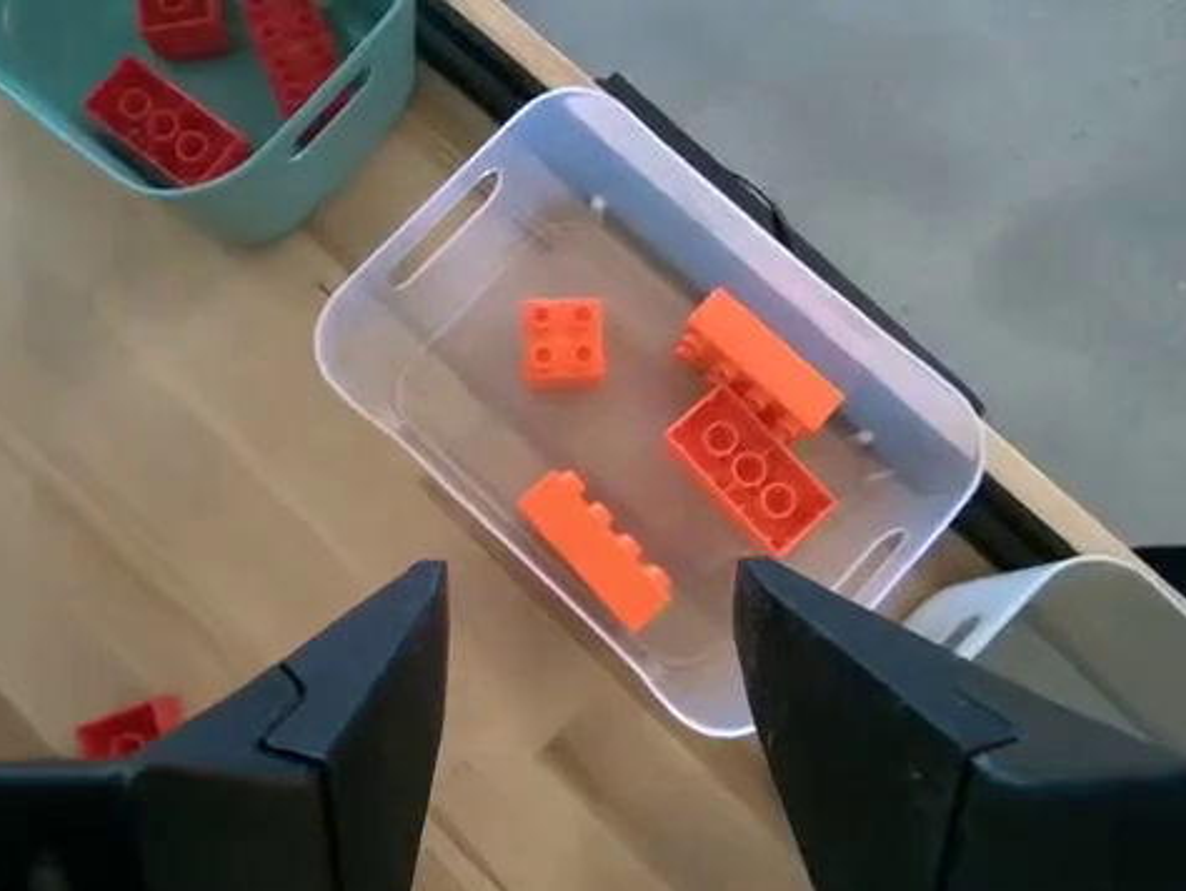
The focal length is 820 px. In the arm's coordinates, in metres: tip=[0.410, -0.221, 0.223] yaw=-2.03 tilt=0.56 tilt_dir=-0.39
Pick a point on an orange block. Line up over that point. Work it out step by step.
Orange block: at (599, 551)
Going straight down, the gripper lands at: (573, 609)
Error right in the image ≈ 0.009 m
Error up in the image ≈ 0.020 m
Image right, in the arm's axes = (cos(yaw), sin(yaw)) = (cos(-2.03), sin(-2.03)) = (-0.443, -0.896)
Image up, in the arm's axes = (-sin(yaw), cos(yaw)) = (0.896, -0.443)
Move = error right * image right + error up * image up = 0.009 * (-0.443, -0.896) + 0.020 * (0.896, -0.443) = (0.014, -0.017) m
New position = tip + move = (0.410, -0.221) + (0.014, -0.017) = (0.424, -0.238) m
Distance to move = sqrt(0.014^2 + (-0.017)^2) = 0.022 m
Lined up before moving (within 0.02 m)? 0.022 >= 0.02, so no
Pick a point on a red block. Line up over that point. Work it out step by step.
Red block: at (188, 148)
Going straight down, the gripper lands at: (573, 609)
Error right in the image ≈ -0.162 m
Error up in the image ≈ 0.192 m
Image right, in the arm's axes = (cos(yaw), sin(yaw)) = (cos(-2.03), sin(-2.03)) = (-0.443, -0.896)
Image up, in the arm's axes = (-sin(yaw), cos(yaw)) = (0.896, -0.443)
Move = error right * image right + error up * image up = -0.162 * (-0.443, -0.896) + 0.192 * (0.896, -0.443) = (0.244, 0.060) m
New position = tip + move = (0.410, -0.221) + (0.244, 0.060) = (0.654, -0.161) m
Distance to move = sqrt(0.244^2 + 0.060^2) = 0.251 m
Lined up before moving (within 0.02 m)? 0.251 >= 0.02, so no
